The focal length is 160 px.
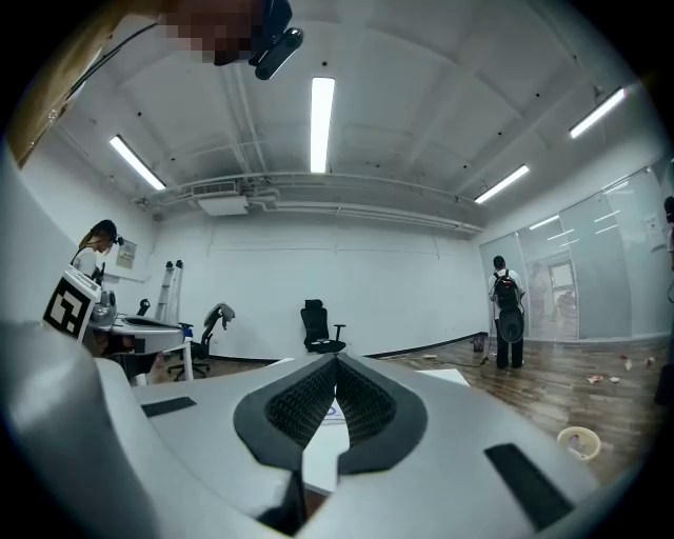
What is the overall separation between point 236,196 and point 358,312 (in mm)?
2913

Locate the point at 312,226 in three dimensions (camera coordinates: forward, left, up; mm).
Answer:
(2962, 501, 919)

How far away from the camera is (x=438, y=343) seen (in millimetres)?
2954

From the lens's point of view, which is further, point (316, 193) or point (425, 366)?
point (316, 193)

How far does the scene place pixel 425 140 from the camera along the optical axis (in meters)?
1.915

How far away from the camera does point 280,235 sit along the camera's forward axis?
283.9 centimetres

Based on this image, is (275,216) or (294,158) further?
(275,216)

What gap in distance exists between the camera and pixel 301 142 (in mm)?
2051

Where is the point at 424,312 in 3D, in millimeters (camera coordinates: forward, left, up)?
(3020, -1798, -780)

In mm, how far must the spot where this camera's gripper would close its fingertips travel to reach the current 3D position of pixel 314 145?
1982

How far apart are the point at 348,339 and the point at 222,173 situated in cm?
383.4

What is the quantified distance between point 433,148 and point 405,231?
1.749 m

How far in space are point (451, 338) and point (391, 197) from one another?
3.420 m

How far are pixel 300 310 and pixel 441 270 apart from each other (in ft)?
10.333

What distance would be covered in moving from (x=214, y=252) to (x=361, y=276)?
113.19 inches

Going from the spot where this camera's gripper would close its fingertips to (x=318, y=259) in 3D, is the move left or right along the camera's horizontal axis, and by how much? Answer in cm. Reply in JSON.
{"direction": "left", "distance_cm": 35.2}

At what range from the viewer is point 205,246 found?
256.8 cm

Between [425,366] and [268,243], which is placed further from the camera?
[268,243]

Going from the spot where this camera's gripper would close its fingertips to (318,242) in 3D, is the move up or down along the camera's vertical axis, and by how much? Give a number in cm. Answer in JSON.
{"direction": "up", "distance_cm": 65.2}

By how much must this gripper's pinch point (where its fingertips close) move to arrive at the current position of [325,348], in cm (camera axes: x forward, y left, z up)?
(204.3, 16.9, -101.2)

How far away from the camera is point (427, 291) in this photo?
3106 mm

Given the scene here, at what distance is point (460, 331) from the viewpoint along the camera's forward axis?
121.18 inches

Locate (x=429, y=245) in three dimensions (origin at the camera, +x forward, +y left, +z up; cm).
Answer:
(332.4, -208.1, 66.1)

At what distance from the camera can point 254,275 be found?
263.8 centimetres

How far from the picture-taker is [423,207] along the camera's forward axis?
10.538 ft
